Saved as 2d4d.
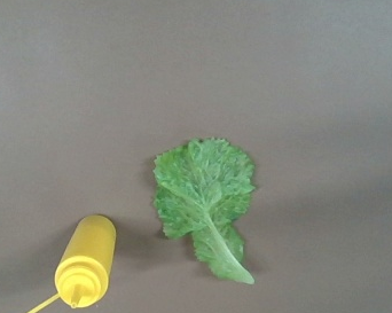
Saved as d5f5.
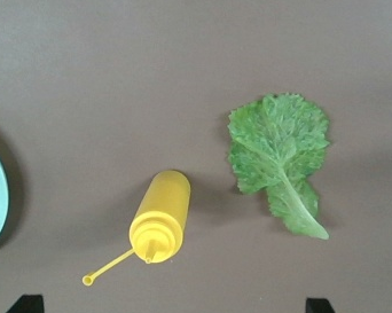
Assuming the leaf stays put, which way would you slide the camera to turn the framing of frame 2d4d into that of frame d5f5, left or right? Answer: left
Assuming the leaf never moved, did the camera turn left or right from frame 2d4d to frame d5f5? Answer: left
